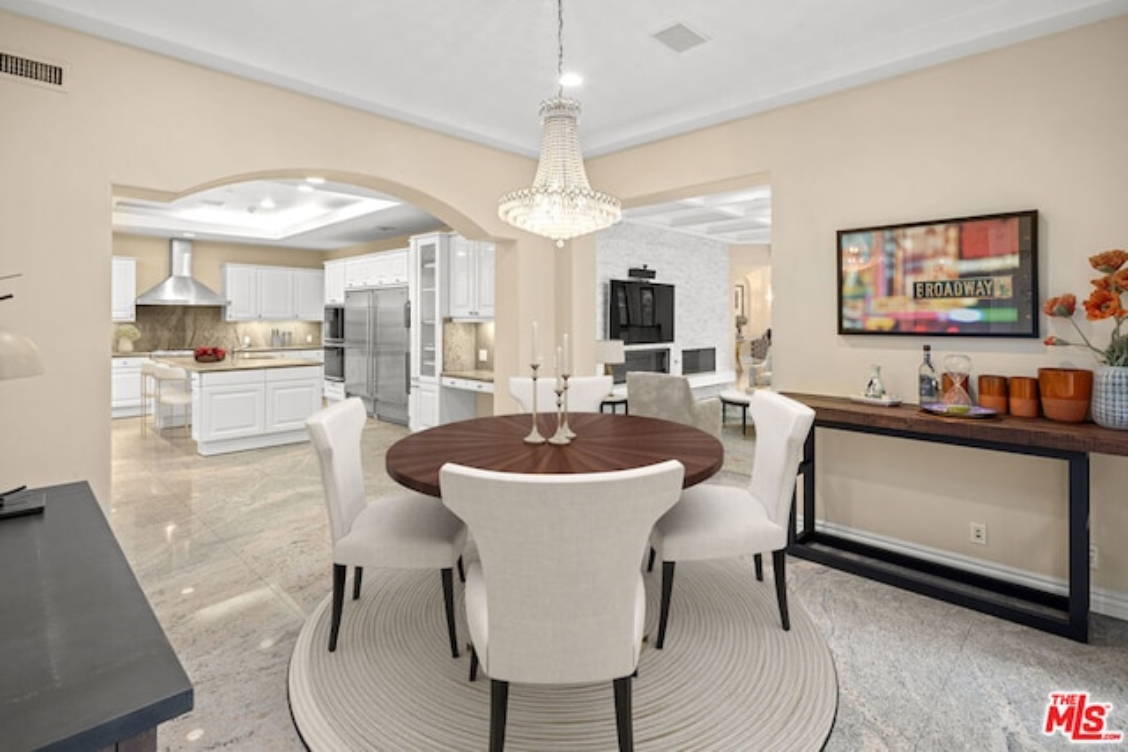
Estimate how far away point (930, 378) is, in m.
3.033
